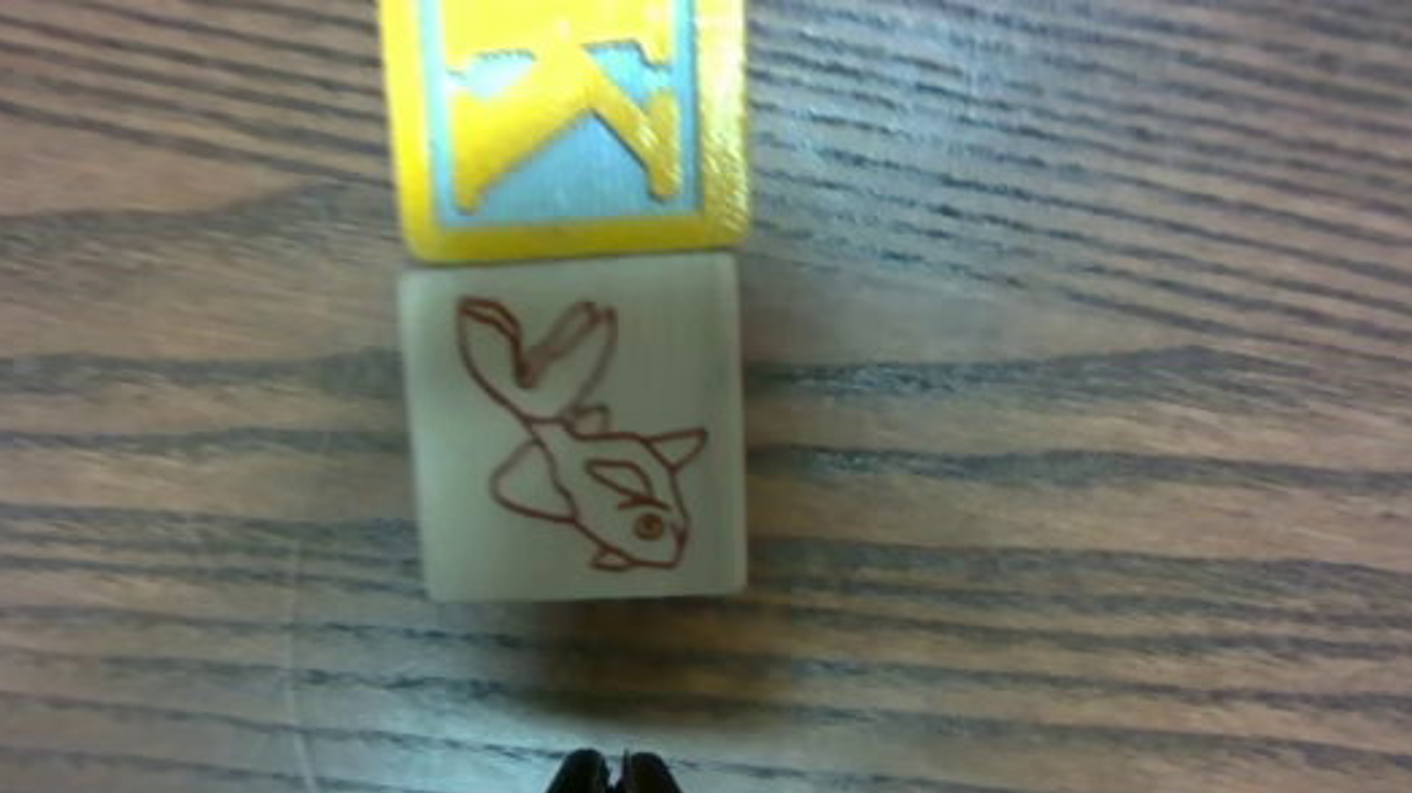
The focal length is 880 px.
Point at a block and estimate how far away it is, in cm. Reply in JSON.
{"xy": [568, 354], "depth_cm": 7.6}
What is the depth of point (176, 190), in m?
0.107
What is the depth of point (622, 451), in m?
0.077
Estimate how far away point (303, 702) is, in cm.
11.8
